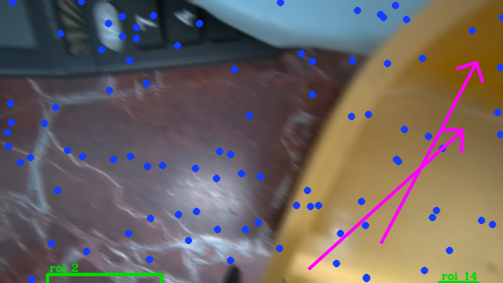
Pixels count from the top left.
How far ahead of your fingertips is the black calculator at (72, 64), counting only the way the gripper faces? Roughly 3.7 centimetres ahead of the tips.
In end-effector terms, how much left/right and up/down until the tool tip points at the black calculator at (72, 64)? Roughly 8.5 centimetres left and 8.8 centimetres up.
